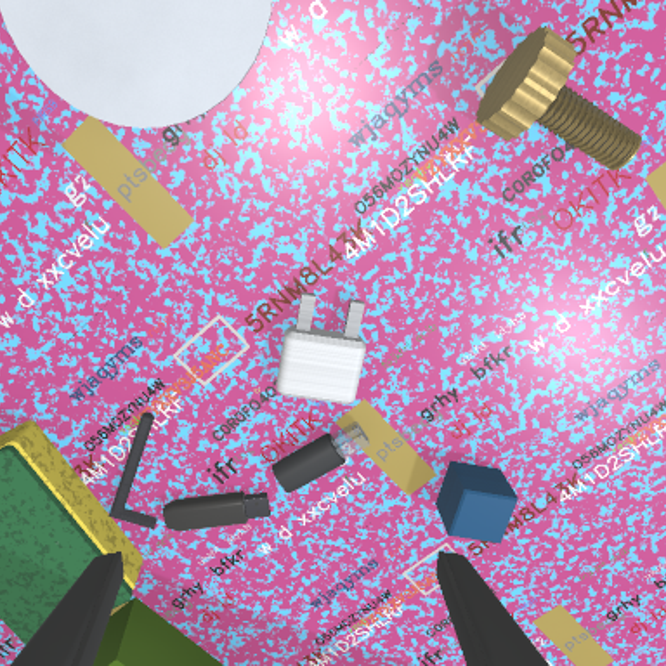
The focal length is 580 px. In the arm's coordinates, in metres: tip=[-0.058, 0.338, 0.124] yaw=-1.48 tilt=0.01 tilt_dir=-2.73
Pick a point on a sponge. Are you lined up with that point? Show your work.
Sponge: at (18, 526)
Where the gripper would land: (281, 315)
Offset right in the image ≈ -0.121 m
Offset up in the image ≈ -0.093 m
Image right, in the arm's axes = (cos(yaw), sin(yaw)) = (cos(-1.48), sin(-1.48)) = (0.091, -0.996)
Image up, in the arm's axes = (-sin(yaw), cos(yaw)) = (0.996, 0.091)
Move = offset right × image right + offset up × image up = -0.121 × (0.091, -0.996) + (-0.093) × (0.996, 0.091) = (-0.104, 0.112) m
Goal = tip + move = (-0.058, 0.338) + (-0.104, 0.112) = (-0.162, 0.450) m
Length of the move = √((-0.104)² + 0.112²) = 0.153 m
Lined up (within 0.02 m)? 0.153 ≥ 0.02, so no
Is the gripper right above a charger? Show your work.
Charger: at (321, 356)
Where the gripper would land: (281, 315)
Offset right in the image ≈ 0.019 m
Offset up in the image ≈ -0.015 m
Image right, in the arm's axes = (cos(yaw), sin(yaw)) = (cos(-1.48), sin(-1.48)) = (0.091, -0.996)
Image up, in the arm's axes = (-sin(yaw), cos(yaw)) = (0.996, 0.091)
Move = offset right × image right + offset up × image up = 0.019 × (0.091, -0.996) + (-0.015) × (0.996, 0.091) = (-0.013, -0.020) m
Goal = tip + move = (-0.058, 0.338) + (-0.013, -0.020) = (-0.071, 0.318) m
Length of the move = √((-0.013)² + (-0.020)²) = 0.024 m
Lined up (within 0.02 m)? 0.024 ≥ 0.02, so no
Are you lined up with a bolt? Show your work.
Bolt: at (538, 87)
Where the gripper would land: (281, 315)
Offset right in the image ≈ 0.089 m
Offset up in the image ≈ 0.096 m
Image right, in the arm's axes = (cos(yaw), sin(yaw)) = (cos(-1.48), sin(-1.48)) = (0.091, -0.996)
Image up, in the arm's axes = (-sin(yaw), cos(yaw)) = (0.996, 0.091)
Move = offset right × image right + offset up × image up = 0.089 × (0.091, -0.996) + 0.096 × (0.996, 0.091) = (0.104, -0.080) m
Goal = tip + move = (-0.058, 0.338) + (0.104, -0.080) = (0.046, 0.258) m
Length of the move = √(0.104² + (-0.080)²) = 0.131 m
Lined up (within 0.02 m)? 0.131 ≥ 0.02, so no
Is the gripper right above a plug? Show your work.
Plug: at (319, 457)
Where the gripper would land: (281, 315)
Offset right in the image ≈ 0.019 m
Offset up in the image ≈ -0.067 m
Image right, in the arm's axes = (cos(yaw), sin(yaw)) = (cos(-1.48), sin(-1.48)) = (0.091, -0.996)
Image up, in the arm's axes = (-sin(yaw), cos(yaw)) = (0.996, 0.091)
Move = offset right × image right + offset up × image up = 0.019 × (0.091, -0.996) + (-0.067) × (0.996, 0.091) = (-0.065, -0.025) m
Goal = tip + move = (-0.058, 0.338) + (-0.065, -0.025) = (-0.123, 0.313) m
Length of the move = √((-0.065)² + (-0.025)²) = 0.070 m
Lined up (within 0.02 m)? 0.070 ≥ 0.02, so no
